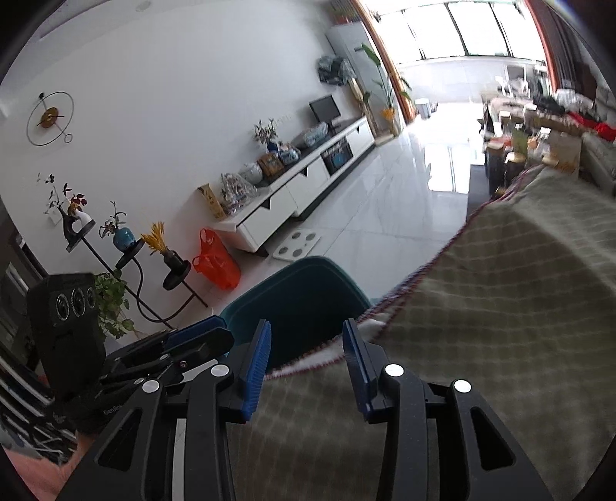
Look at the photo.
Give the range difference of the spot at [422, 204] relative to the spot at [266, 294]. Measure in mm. 1021
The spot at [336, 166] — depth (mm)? 1943
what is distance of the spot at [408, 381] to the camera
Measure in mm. 67
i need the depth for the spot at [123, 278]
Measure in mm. 1125
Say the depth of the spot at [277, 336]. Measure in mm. 401
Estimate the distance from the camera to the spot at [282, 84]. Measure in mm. 1791
